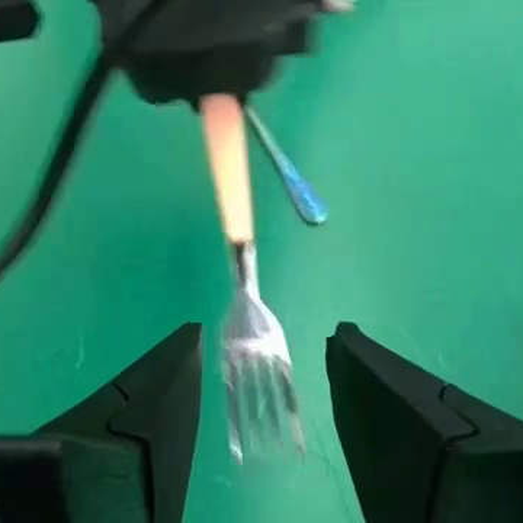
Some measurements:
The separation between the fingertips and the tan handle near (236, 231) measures 11.3 cm.
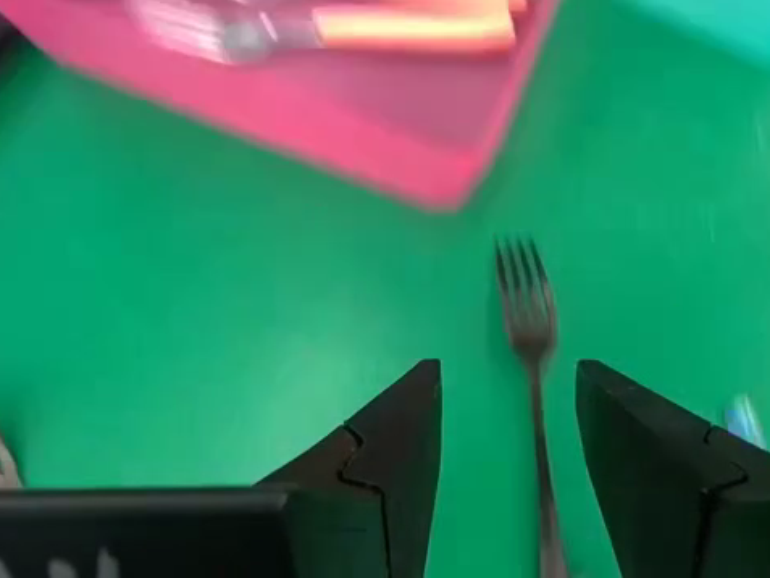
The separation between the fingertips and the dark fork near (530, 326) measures 15.0 cm.
